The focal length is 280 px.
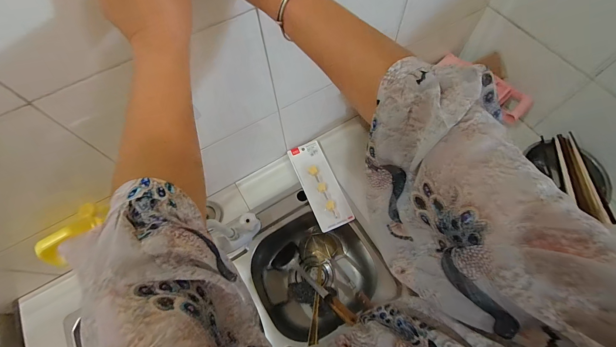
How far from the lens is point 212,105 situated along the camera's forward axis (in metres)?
0.542

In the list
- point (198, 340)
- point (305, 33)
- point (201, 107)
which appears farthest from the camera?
point (201, 107)

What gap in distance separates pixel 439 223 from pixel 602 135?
745mm

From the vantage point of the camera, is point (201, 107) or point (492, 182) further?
point (201, 107)

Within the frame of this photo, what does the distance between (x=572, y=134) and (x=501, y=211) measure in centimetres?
75.4

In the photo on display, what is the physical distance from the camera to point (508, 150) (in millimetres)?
240

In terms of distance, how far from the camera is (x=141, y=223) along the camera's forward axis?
209 mm

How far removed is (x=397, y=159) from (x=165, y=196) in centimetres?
22.2

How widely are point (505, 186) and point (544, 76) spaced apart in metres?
0.717

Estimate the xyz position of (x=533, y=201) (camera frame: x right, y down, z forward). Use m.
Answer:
(0.168, 0.020, 0.209)

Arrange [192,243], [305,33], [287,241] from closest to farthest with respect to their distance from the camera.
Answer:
[192,243] < [305,33] < [287,241]

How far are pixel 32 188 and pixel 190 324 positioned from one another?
0.977m

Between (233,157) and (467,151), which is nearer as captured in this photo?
(467,151)

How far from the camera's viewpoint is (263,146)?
2.651 feet

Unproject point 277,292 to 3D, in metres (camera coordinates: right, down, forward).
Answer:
(-0.088, 0.338, 0.799)

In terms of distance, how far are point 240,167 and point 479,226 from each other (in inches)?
26.47

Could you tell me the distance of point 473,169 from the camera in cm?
23.7

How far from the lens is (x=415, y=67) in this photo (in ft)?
0.876

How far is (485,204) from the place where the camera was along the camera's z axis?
22.4 centimetres

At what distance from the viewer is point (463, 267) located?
0.232 metres

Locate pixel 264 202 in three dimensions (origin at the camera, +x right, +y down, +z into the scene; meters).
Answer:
(-0.117, 0.080, 0.761)

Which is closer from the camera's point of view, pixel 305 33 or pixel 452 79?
pixel 452 79

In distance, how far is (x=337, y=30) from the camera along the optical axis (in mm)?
288
